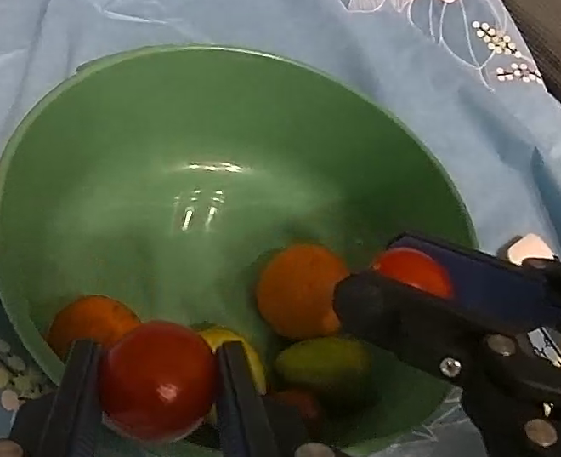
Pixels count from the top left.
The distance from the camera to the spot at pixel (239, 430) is 8.8 cm.
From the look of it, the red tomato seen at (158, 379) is 10.2 cm from the camera.
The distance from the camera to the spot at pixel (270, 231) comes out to 29.0 cm.
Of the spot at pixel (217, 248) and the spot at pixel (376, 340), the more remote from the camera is the spot at pixel (217, 248).
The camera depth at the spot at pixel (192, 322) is 24.1 cm.
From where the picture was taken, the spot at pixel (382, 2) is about 54.4 cm away.
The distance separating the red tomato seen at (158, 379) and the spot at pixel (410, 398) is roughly 12.2 cm.
